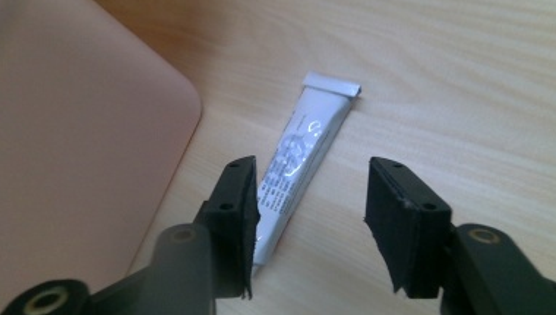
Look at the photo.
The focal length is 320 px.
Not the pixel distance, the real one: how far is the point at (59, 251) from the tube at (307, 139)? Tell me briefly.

Best guess: 133mm.

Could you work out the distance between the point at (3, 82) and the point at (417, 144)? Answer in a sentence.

My estimate is 179mm.

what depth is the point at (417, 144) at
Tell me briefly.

173mm.

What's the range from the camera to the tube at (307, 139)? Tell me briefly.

Around 179mm.

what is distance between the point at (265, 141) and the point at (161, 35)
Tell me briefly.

approx 112mm

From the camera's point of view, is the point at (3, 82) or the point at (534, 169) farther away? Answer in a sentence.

The point at (534, 169) is the more distant one.

